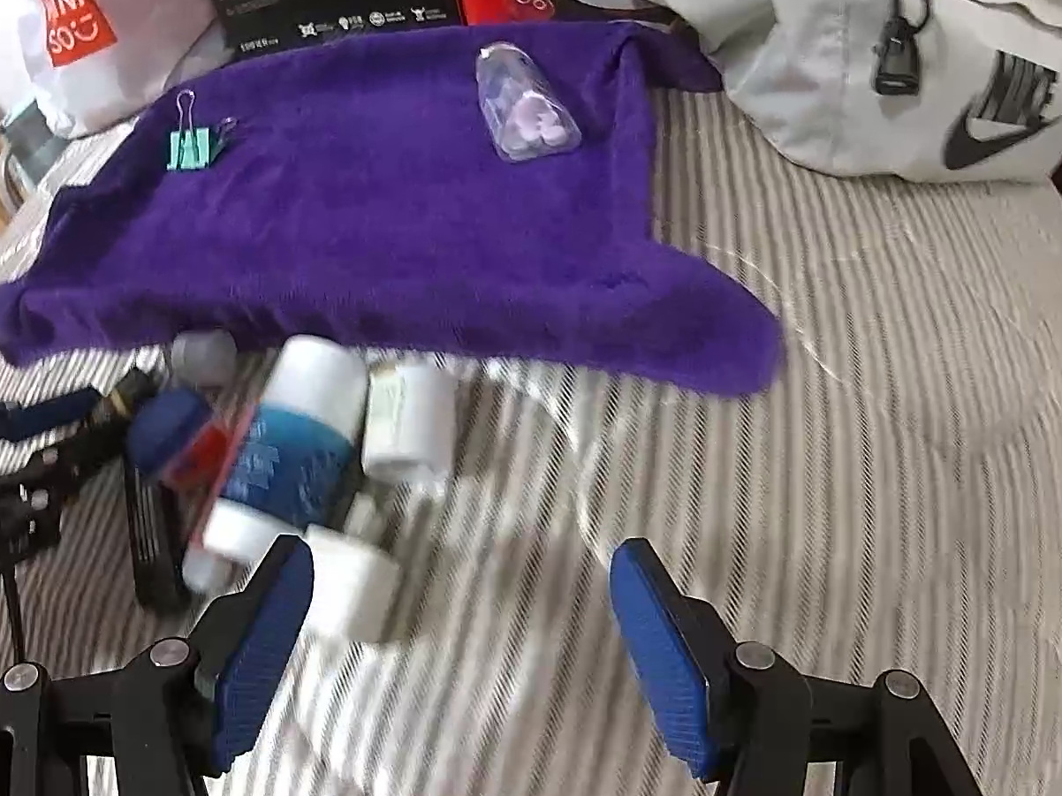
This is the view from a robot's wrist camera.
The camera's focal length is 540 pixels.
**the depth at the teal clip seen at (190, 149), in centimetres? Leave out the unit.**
29.6

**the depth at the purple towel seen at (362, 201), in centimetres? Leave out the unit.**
24.7

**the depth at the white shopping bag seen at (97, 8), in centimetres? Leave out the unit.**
26.8

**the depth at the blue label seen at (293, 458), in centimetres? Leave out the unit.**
15.9

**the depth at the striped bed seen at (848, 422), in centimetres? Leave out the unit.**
15.9

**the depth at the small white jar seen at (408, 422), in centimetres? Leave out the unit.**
16.2

